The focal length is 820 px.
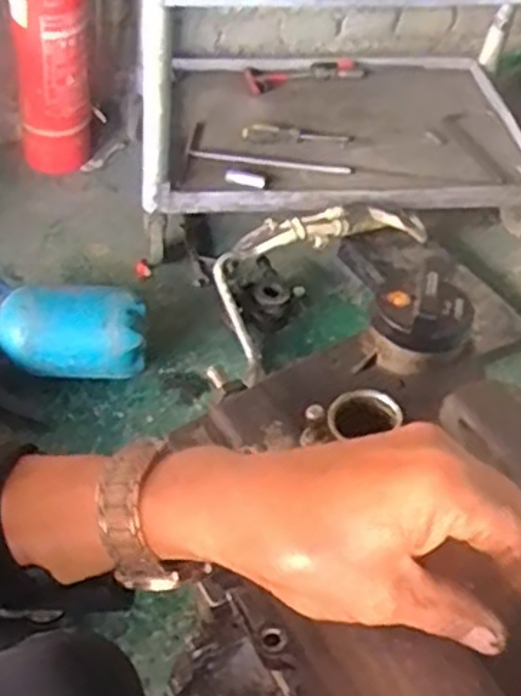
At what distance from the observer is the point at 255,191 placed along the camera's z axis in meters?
1.34

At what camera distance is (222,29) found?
5.271ft

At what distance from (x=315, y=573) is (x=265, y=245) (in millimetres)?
1031

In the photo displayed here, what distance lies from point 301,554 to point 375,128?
1.33 m

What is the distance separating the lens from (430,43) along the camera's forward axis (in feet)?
5.83

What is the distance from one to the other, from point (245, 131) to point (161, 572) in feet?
3.91

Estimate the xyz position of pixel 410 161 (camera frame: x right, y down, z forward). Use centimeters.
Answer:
(24.6, -31.1, 146.1)

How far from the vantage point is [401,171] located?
4.733 ft

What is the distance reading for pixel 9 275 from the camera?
1349 millimetres

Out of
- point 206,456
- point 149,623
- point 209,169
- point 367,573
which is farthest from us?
point 209,169

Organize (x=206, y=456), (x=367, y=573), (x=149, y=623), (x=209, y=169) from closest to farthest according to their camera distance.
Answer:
(x=367, y=573), (x=206, y=456), (x=149, y=623), (x=209, y=169)

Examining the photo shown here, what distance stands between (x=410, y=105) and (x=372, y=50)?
24.5 cm

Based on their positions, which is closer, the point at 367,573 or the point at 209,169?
the point at 367,573

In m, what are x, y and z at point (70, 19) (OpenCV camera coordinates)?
(-0.314, -0.535, 1.366)

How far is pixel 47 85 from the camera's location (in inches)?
55.73

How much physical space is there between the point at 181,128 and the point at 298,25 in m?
0.40

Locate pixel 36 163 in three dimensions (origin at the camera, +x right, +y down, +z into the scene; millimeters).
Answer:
(-416, -338, 1509)

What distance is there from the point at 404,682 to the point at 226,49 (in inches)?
59.35

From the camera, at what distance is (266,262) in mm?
1323

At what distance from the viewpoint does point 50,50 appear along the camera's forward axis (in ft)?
4.53

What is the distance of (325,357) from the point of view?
1.574 feet
